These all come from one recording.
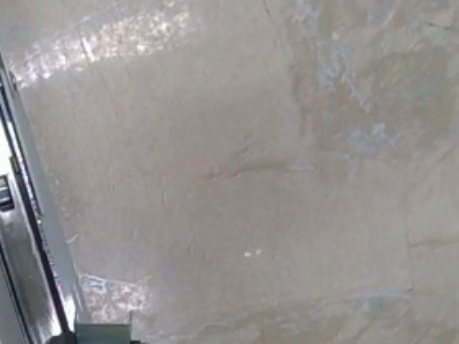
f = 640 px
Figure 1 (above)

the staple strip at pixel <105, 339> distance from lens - 14 cm
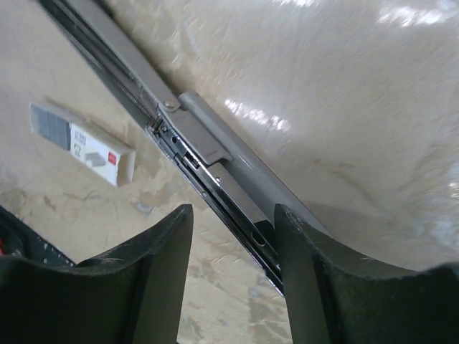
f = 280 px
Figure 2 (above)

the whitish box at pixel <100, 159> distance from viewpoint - 22 cm
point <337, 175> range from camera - 14 cm
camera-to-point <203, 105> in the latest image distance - 17 cm
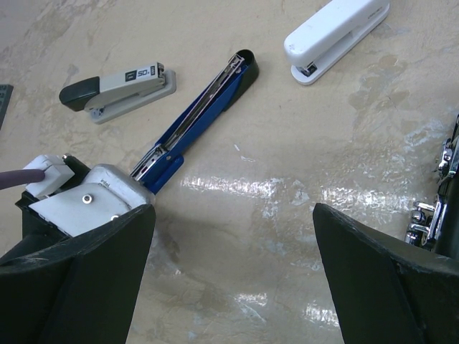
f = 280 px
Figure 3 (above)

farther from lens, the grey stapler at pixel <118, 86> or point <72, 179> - the grey stapler at pixel <118, 86>
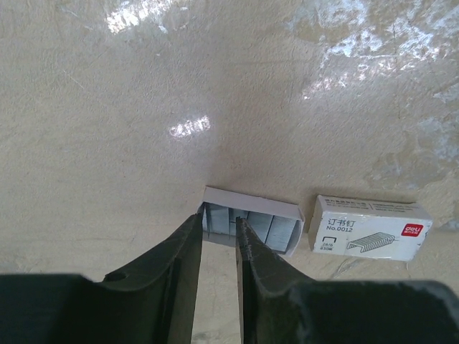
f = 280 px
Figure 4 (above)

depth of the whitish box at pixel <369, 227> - 14 cm
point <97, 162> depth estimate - 16 cm
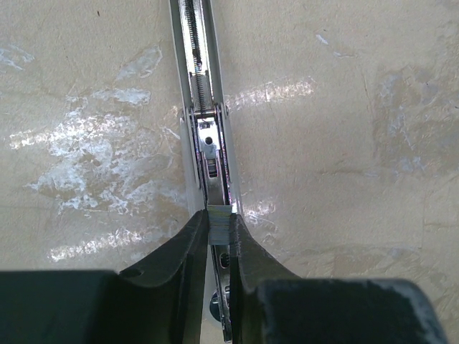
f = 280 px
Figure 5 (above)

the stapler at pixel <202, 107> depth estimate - 15 cm
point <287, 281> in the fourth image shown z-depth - 7 cm
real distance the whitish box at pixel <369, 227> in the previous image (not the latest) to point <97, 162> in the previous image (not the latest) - 15 cm
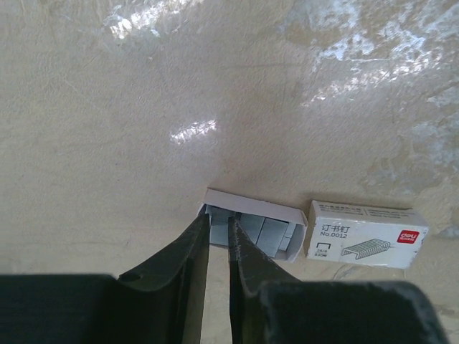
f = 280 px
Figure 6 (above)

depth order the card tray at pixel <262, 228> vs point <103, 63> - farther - the card tray at pixel <262, 228>
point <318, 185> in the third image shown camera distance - 26 cm
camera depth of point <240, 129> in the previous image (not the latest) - 18 cm
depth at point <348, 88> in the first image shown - 26 cm
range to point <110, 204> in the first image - 22 cm
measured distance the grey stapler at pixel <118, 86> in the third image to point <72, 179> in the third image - 22 cm
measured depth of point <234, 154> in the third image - 31 cm
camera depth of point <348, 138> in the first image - 26 cm
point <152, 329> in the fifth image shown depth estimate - 5 cm
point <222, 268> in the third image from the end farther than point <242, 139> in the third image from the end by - 5 cm
